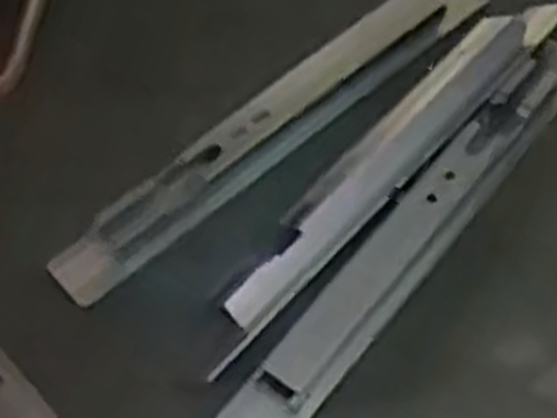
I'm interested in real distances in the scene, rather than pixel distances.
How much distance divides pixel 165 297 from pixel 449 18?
0.567 feet

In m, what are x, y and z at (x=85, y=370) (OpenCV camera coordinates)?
(-0.070, 0.058, 0.379)

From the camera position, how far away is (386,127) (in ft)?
1.358

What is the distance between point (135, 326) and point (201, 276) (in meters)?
0.031

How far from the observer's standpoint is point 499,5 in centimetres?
46.2

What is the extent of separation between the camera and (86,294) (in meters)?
0.401

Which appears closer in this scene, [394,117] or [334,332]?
[334,332]

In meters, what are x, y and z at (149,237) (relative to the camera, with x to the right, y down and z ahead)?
(-0.050, 0.011, 0.407)

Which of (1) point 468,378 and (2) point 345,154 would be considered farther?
(2) point 345,154

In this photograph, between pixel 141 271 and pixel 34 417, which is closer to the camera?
pixel 34 417

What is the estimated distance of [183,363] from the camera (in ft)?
1.240

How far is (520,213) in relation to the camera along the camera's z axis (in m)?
0.405

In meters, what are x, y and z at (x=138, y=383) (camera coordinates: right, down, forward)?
(-0.050, 0.062, 0.377)

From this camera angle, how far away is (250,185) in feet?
1.345

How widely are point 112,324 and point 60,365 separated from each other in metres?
0.024

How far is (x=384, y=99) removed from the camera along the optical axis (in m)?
0.423

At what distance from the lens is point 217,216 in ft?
1.331

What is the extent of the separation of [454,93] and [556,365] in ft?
0.382

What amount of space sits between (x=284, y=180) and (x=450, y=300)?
0.078 m

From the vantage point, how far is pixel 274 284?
38.0 centimetres

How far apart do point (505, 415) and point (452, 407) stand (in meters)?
0.018
